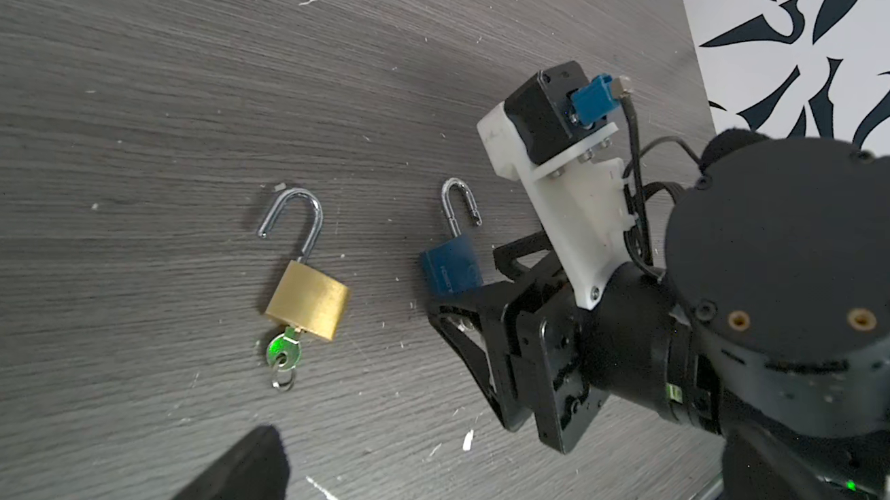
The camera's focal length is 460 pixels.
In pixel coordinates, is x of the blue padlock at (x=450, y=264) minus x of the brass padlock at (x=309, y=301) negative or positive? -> positive
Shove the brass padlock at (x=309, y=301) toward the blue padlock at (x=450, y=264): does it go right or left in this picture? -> right
